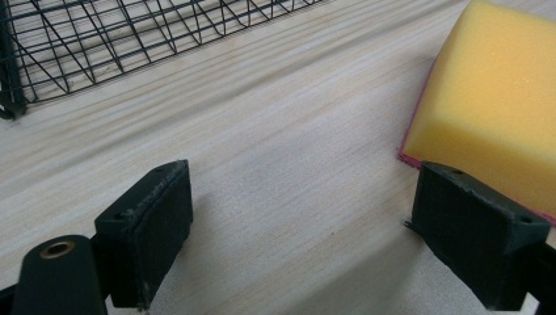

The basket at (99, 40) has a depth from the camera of 0.148 m.
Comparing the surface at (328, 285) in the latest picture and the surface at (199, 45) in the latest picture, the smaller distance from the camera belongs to the surface at (328, 285) in the latest picture.
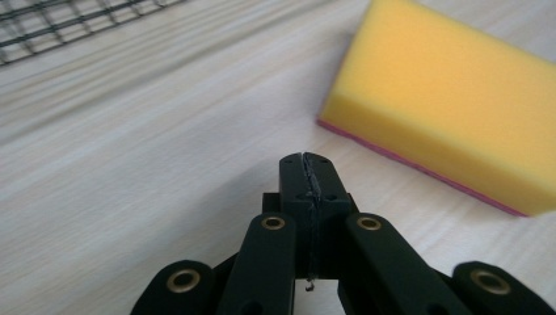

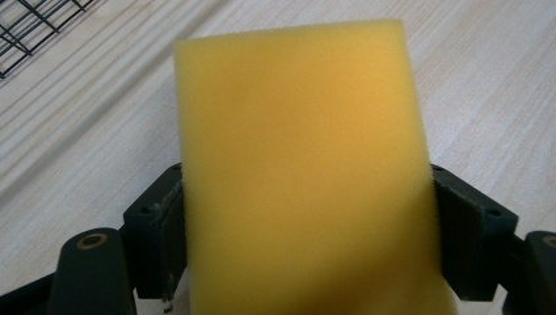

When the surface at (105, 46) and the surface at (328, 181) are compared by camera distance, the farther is the surface at (105, 46).
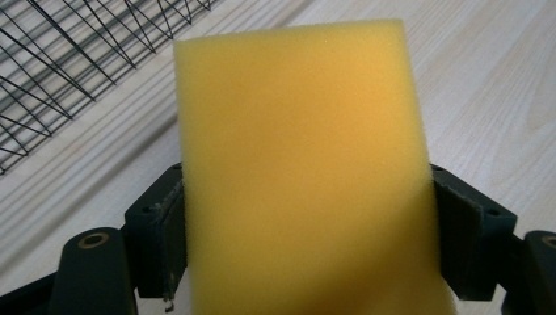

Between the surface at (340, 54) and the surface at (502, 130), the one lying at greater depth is the surface at (502, 130).
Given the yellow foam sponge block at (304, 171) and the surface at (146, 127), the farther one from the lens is the surface at (146, 127).
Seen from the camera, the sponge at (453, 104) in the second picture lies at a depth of 0.121 m.
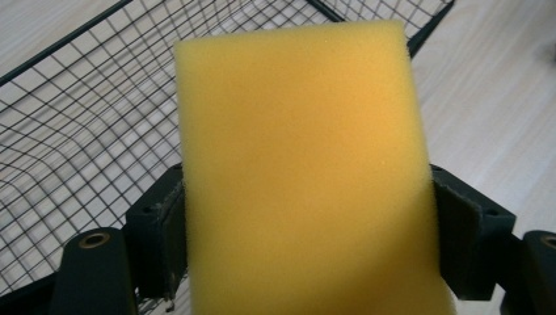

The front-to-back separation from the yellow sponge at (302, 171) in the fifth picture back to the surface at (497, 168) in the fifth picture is 0.152 m.
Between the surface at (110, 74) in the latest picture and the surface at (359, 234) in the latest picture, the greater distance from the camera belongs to the surface at (110, 74) in the latest picture.
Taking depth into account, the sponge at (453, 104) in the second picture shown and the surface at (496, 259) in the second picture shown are 0.075 m apart.
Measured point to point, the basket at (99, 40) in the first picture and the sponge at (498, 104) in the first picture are 0.181 m apart.
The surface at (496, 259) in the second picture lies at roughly 0.131 m from the camera.
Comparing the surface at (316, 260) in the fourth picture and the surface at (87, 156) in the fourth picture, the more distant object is the surface at (87, 156) in the fourth picture.
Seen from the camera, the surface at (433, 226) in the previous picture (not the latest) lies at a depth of 0.080 m.
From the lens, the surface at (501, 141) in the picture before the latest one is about 0.163 m away.
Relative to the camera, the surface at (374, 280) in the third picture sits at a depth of 0.074 m.
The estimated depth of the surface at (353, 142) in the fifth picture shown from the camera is 0.078 m.
